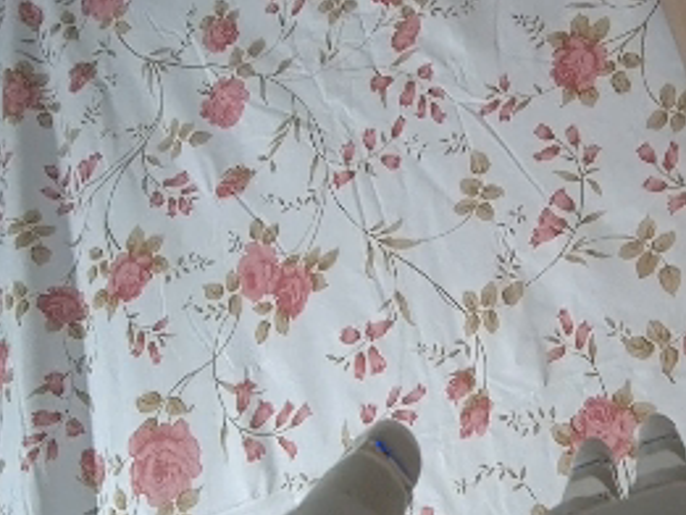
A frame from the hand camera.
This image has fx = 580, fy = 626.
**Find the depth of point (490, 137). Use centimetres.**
~59 centimetres

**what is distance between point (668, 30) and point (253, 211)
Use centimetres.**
~47 centimetres

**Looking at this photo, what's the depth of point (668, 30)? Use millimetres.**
~527 millimetres

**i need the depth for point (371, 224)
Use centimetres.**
~63 centimetres

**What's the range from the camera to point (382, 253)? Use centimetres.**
~62 centimetres

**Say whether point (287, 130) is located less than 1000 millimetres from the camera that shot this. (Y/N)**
Y

